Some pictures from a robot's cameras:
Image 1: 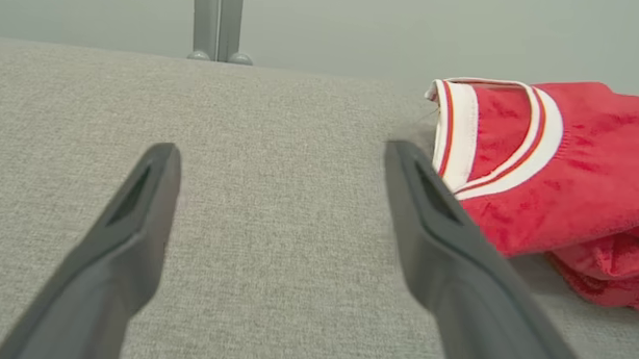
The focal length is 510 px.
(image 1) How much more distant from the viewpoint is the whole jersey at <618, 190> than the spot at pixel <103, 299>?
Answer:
around 19.6 cm
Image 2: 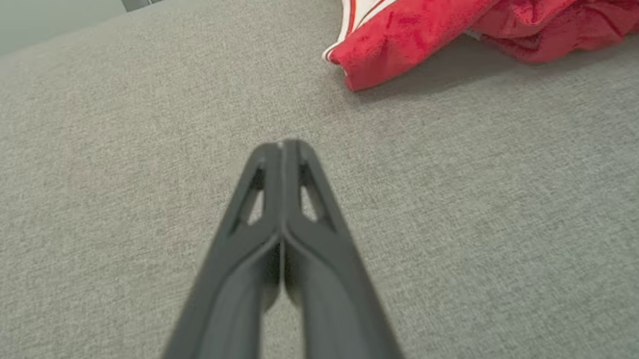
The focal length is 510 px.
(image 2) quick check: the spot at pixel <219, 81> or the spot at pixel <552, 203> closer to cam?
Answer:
the spot at pixel <552, 203>
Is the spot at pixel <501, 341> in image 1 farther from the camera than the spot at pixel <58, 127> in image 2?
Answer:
no
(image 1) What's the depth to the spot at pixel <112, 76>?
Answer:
around 40.1 cm
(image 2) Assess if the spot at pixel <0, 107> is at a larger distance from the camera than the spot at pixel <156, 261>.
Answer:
yes
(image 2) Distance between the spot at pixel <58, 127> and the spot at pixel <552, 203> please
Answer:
around 26.9 cm
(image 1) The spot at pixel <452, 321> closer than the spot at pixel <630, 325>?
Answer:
yes
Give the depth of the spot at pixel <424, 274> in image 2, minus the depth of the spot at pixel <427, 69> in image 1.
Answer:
-61.7 cm
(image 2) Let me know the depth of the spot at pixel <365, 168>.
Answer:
around 23.8 cm
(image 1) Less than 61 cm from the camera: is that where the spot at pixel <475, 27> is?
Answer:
no
